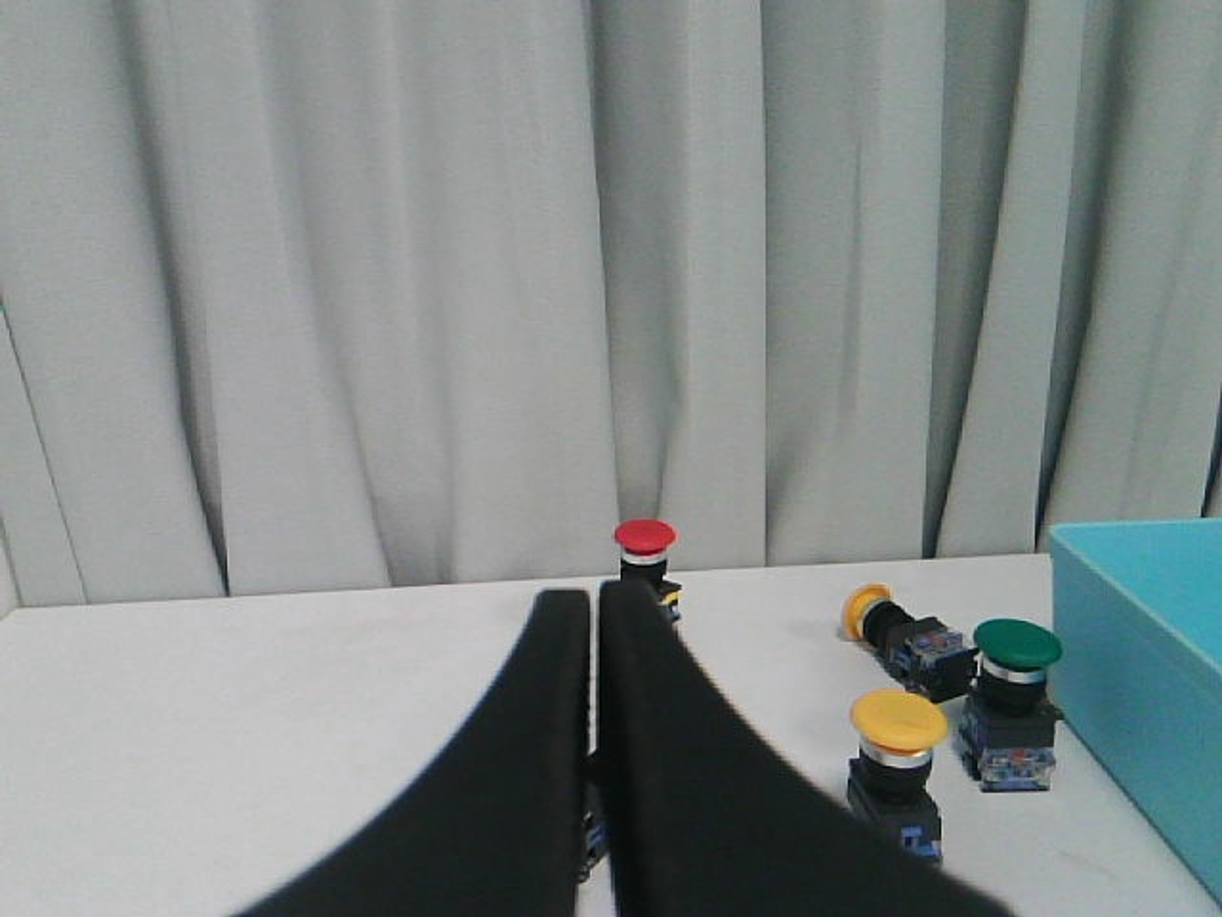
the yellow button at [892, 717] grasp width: 2.5 cm
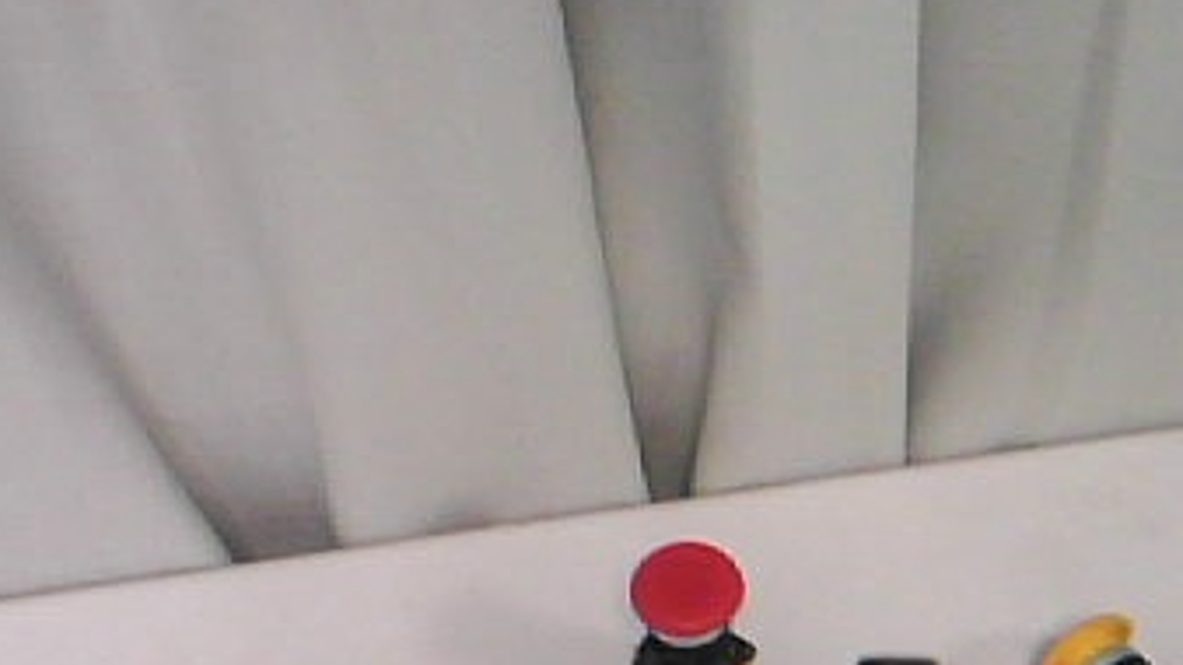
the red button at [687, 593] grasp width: 3.7 cm
